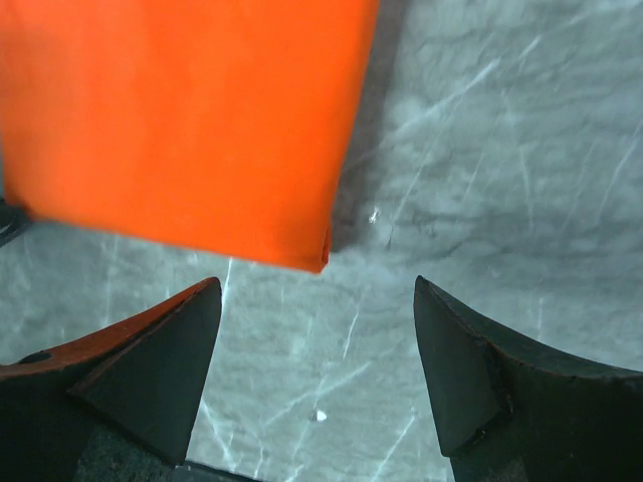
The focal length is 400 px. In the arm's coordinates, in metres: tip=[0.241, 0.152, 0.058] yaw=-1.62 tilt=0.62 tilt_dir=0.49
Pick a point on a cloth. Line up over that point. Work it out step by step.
Cloth: at (188, 125)
Spot straight below the gripper: (354, 244)
Error right in the picture: about -0.067 m
Error up in the picture: about 0.056 m
Picture right, in the arm's axes = (cos(yaw), sin(yaw)) = (cos(-1.62), sin(-1.62)) = (-0.049, -0.999)
Picture up, in the arm's axes = (-sin(yaw), cos(yaw)) = (0.999, -0.049)
Move = error right * picture right + error up * picture up = -0.067 * (-0.049, -0.999) + 0.056 * (0.999, -0.049) = (0.059, 0.064) m
Goal = tip + move = (0.241, 0.152) + (0.059, 0.064) = (0.300, 0.216) m
Distance to move = sqrt(0.059^2 + 0.064^2) = 0.087 m
Lined up already (within 0.02 m)? 0.087 >= 0.02, so no
